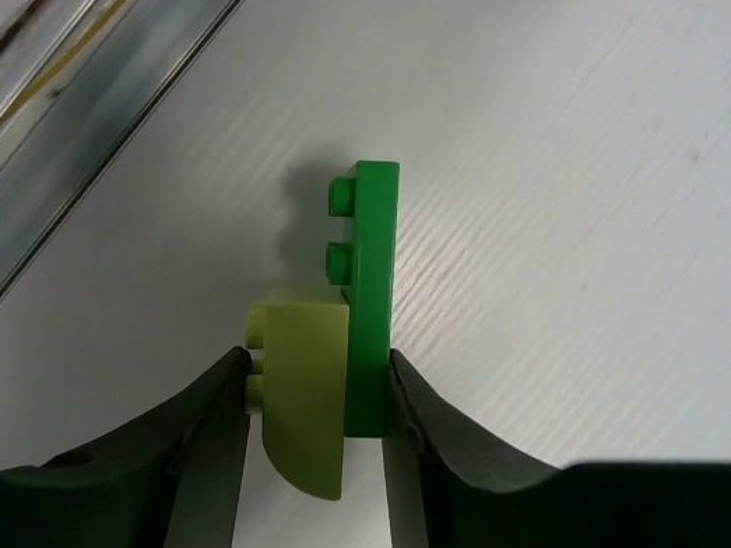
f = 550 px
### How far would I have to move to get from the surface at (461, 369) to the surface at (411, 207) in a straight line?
Measured in 3D, the distance from the surface at (461, 369) to the surface at (411, 207) is 5.3 cm.

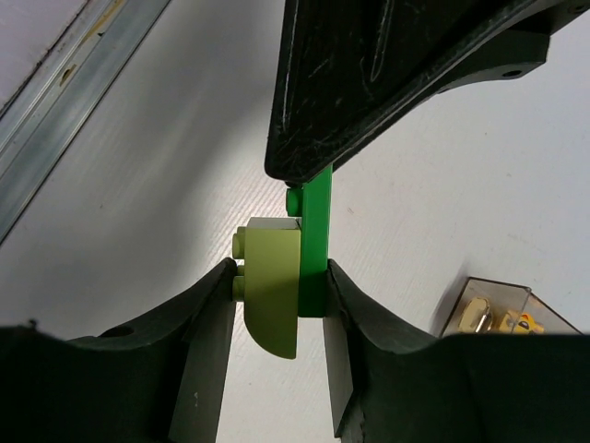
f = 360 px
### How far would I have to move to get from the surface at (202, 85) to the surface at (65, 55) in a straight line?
Measured in 3D, the distance from the surface at (202, 85) to the surface at (65, 55) is 9.1 cm.

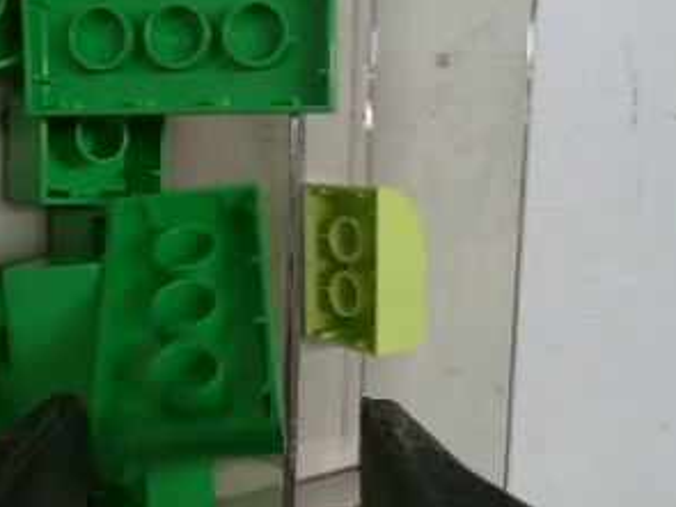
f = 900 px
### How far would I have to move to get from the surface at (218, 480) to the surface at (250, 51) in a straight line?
Measured in 3D, the distance from the surface at (218, 480) to the surface at (250, 51) is 10.7 cm.

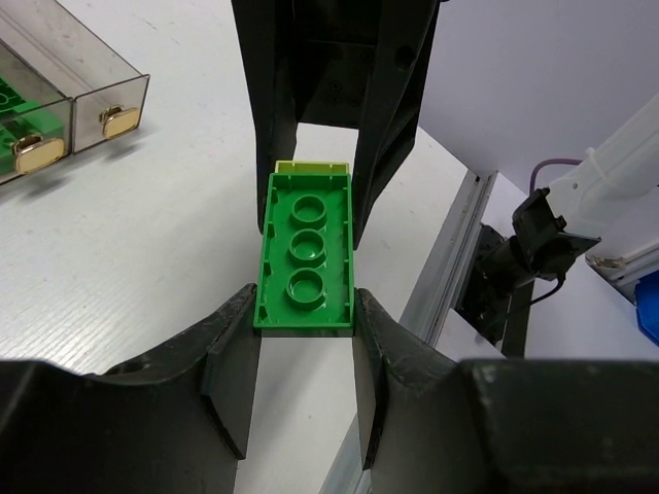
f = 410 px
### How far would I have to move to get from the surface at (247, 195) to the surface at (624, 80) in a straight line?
Measured in 3D, the distance from the surface at (247, 195) to the surface at (624, 80) is 59.8 cm.

